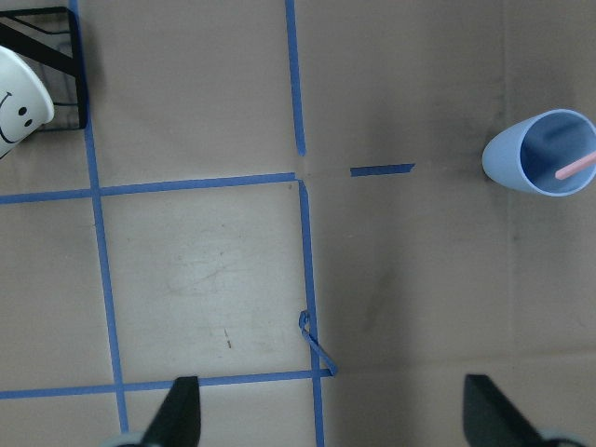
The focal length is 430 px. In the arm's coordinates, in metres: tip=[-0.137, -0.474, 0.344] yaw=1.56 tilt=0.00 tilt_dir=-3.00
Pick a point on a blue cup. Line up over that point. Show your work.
Blue cup: pixel (531, 158)
Where the gripper would land: (311, 243)
Gap right in the picture ~ 0.248 m
Gap up in the picture ~ 0.096 m
Picture right, in the arm's axes = (cos(yaw), sin(yaw)) = (cos(1.56), sin(1.56)) = (0.011, 1.000)
Picture up, in the arm's axes = (-sin(yaw), cos(yaw)) = (-1.000, 0.011)
Move = gap right * picture right + gap up * picture up = 0.248 * (0.011, 1.000) + 0.096 * (-1.000, 0.011) = (-0.093, 0.249) m
Target = tip + move = (-0.137, -0.474) + (-0.093, 0.249) = (-0.230, -0.225) m
Distance to move = sqrt((-0.093)**2 + 0.249**2) = 0.266 m
Already lined up (within 0.02 m)? 0.266 >= 0.02, so no
